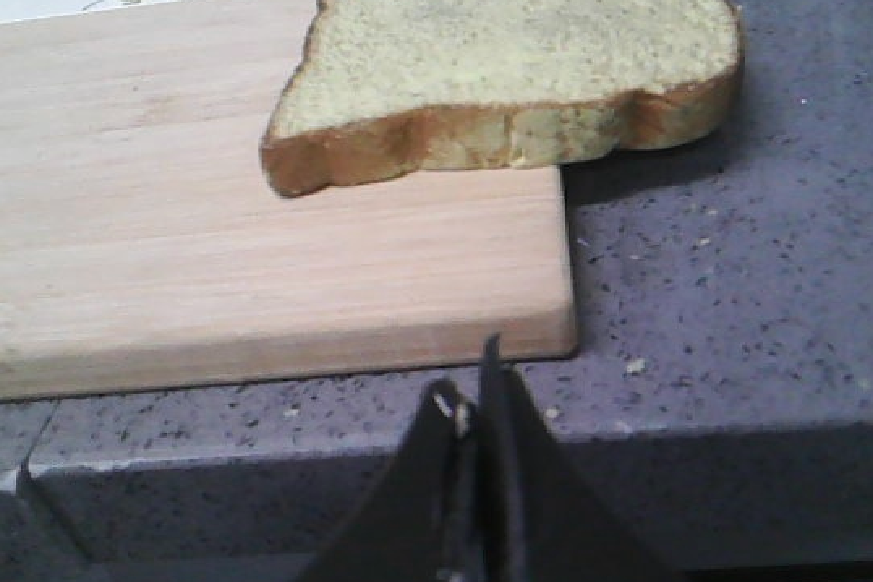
Q: Relative to where the hand is now, is the bread at pixel (506, 60) left or right? Answer in JSON.
A: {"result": "right"}
Q: Forward distance along the gripper's axis, fingertips to the bread at pixel (506, 60) (millimeters)? Roughly is fine. Answer in JSON.
A: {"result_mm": 146}
Q: In the wrist-mounted camera's picture, how far above or below the tool's aim does the bread at pixel (506, 60) appear (millimeters)? Roughly is fine. Answer in JSON. Use signs: + is up.
A: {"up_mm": 31}
